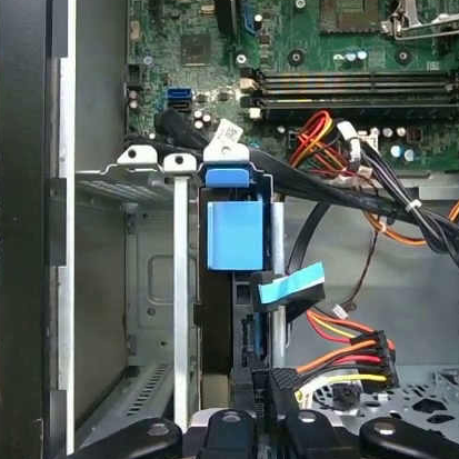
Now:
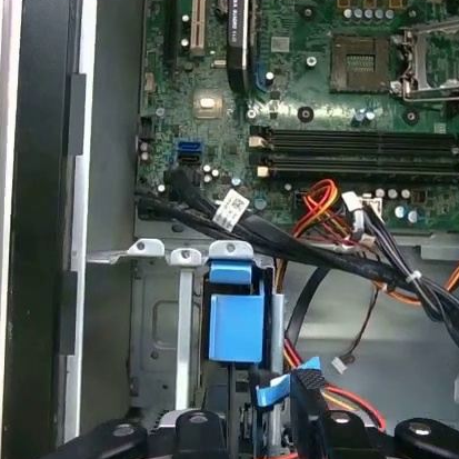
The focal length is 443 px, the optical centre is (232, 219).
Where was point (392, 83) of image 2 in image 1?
[383, 23]
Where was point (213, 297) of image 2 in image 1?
[210, 204]
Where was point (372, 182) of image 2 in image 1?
[367, 121]
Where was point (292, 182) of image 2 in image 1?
[285, 125]
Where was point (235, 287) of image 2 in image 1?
[231, 192]
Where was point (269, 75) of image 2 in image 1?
[258, 17]
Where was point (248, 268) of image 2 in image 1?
[245, 171]
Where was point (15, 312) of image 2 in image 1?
[1, 220]
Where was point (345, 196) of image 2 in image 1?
[340, 126]
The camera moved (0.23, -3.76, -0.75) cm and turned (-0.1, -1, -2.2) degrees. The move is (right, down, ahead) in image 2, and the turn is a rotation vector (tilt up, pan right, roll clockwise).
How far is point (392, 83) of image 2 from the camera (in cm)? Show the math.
Match in image 1: (383, 23)
Lens distortion: small
With the camera's turn undone = (383, 23) rotated by (0.1, 1, 2.2) degrees = (399, 27)
Parallax in y = 27 - 83 = -56 px
Pixels from centre = 27 - 219 = -192 px
Depth = (focal length * move down - pixels from centre * move ahead) / parallax = (443 * (-3.76) - (-192) * (-0.75)) / (-56) = (-1665.68 - 144) / (-56) = -1809.68 / (-56) = 32.3 cm
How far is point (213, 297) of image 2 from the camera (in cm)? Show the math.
Match in image 1: (210, 204)
Lens distortion: small
With the camera's turn undone = (210, 204) rotated by (0.1, 1, 2.2) degrees = (218, 203)
Parallax in y = 203 - 297 = -94 px
Pixels from centre = 203 - 219 = -16 px
Depth = (focal length * move down - pixels from centre * move ahead) / parallax = (443 * (-3.76) - (-16) * (-0.75)) / (-94) = (-1665.68 - 12) / (-94) = -1677.68 / (-94) = 17.8 cm
